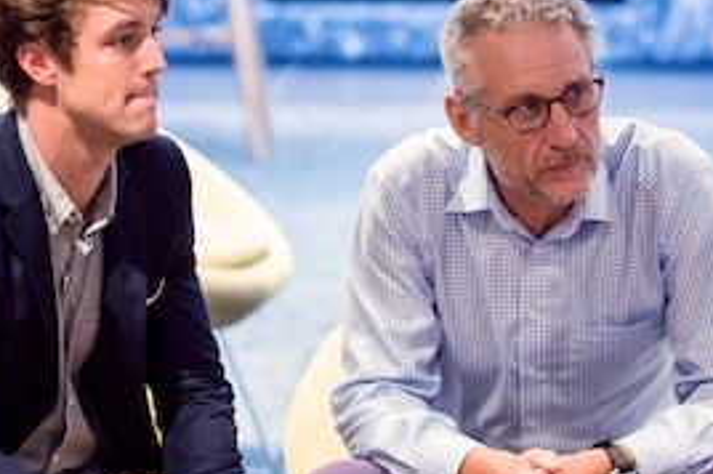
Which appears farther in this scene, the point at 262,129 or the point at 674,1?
the point at 674,1

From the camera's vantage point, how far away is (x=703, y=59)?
12.2 meters

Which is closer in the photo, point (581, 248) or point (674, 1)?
point (581, 248)

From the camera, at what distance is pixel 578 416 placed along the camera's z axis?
3453 mm

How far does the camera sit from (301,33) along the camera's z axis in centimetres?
1232

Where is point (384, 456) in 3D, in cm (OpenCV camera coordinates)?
(4, 29, 332)

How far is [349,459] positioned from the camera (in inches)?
132

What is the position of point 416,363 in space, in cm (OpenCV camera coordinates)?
(8, 17, 343)

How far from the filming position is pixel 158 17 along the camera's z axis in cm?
318

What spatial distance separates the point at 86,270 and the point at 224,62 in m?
9.54

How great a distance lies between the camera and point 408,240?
346cm

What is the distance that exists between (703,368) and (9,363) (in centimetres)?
93

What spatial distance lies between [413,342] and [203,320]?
296 mm

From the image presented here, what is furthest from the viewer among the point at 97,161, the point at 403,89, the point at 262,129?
the point at 403,89

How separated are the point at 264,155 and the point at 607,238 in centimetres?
597

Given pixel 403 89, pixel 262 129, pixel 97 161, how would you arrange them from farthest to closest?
pixel 403 89 > pixel 262 129 > pixel 97 161

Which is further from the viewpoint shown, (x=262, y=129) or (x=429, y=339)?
(x=262, y=129)

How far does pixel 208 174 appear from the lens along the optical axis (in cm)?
505

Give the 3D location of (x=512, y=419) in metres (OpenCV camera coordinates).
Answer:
(0.22, 0.25, 3.46)

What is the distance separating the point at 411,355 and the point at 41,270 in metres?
0.58

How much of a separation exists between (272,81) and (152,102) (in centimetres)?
862

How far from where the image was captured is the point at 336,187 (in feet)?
28.3

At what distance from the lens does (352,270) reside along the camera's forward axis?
11.5 feet
